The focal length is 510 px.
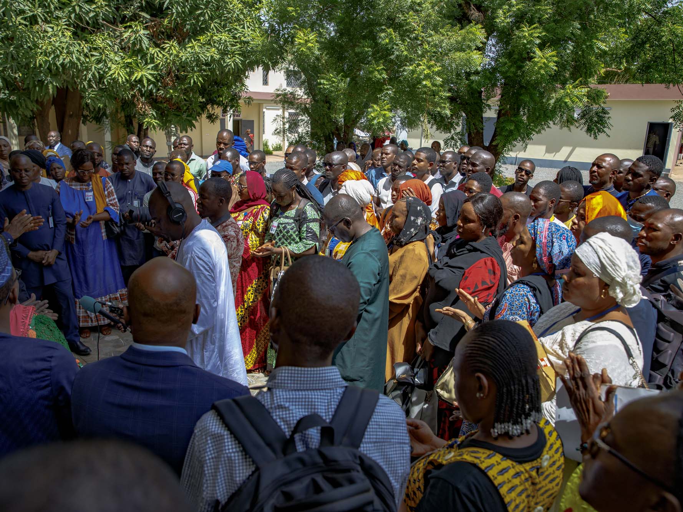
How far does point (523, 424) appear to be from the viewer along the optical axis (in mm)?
1681

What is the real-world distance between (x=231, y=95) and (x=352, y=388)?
560 inches

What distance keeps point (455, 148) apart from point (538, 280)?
35.4 ft

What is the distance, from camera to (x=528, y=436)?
171 cm

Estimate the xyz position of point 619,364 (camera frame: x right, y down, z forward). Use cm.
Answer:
(114, 45, 212)

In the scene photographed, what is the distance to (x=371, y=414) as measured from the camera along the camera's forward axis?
4.98 ft

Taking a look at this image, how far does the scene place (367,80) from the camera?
1014 cm

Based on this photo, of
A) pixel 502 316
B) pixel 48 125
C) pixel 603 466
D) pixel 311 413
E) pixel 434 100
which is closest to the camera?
pixel 603 466

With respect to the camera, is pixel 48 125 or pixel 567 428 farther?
pixel 48 125

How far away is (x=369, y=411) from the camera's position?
1515mm

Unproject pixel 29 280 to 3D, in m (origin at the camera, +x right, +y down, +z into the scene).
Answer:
(-3.18, 0.25, 5.24)

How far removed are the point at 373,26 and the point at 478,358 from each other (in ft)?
31.9

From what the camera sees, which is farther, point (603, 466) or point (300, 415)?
point (300, 415)

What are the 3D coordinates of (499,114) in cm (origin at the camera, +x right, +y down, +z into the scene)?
(366, -328, 1193)

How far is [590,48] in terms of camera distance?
10.7 meters

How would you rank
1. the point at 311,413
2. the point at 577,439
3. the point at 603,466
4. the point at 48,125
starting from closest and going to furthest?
1. the point at 603,466
2. the point at 311,413
3. the point at 577,439
4. the point at 48,125

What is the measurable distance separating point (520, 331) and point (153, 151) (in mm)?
9284

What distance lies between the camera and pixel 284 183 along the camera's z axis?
16.0 feet

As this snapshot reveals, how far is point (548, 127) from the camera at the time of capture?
37.3ft

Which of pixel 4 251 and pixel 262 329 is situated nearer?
pixel 4 251

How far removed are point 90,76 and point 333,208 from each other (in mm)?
9850

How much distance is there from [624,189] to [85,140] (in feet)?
64.2

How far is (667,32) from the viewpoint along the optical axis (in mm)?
10891
